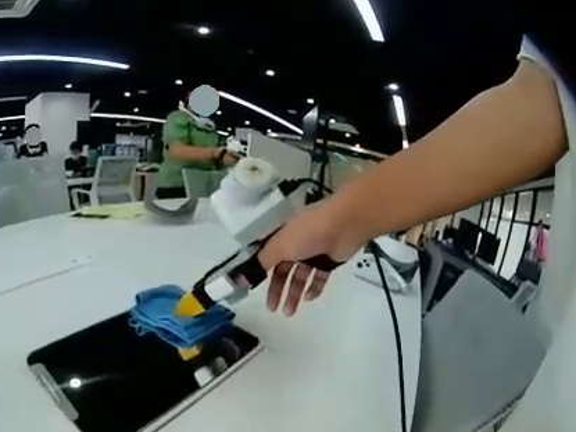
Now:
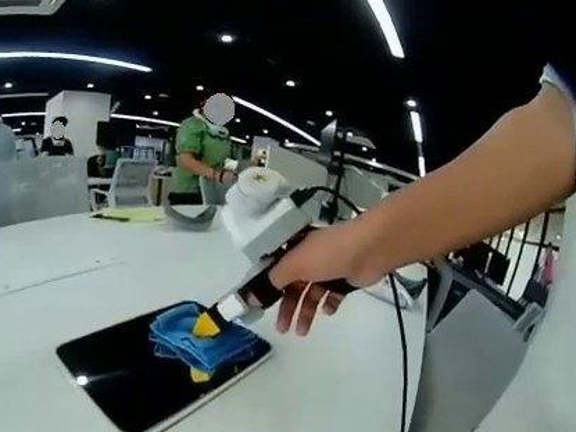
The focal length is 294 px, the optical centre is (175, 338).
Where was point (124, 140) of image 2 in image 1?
[104, 139]
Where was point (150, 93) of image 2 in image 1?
[129, 90]
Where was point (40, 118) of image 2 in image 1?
[20, 122]
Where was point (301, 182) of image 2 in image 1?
[290, 173]
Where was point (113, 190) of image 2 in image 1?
[95, 189]
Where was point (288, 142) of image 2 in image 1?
[270, 132]
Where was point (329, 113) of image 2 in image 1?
[310, 100]
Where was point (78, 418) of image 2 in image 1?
[62, 424]
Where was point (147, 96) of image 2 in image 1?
[127, 93]
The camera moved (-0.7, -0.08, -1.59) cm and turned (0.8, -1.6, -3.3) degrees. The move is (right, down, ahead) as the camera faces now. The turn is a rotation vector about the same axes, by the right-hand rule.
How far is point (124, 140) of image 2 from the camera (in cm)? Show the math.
In image 1: (104, 139)
Lens distortion: too large to triangulate
Estimated depth ~ 358.4 cm
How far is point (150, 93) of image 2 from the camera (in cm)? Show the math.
In image 1: (129, 90)
Lens distortion: too large to triangulate
Estimated depth ~ 449.1 cm
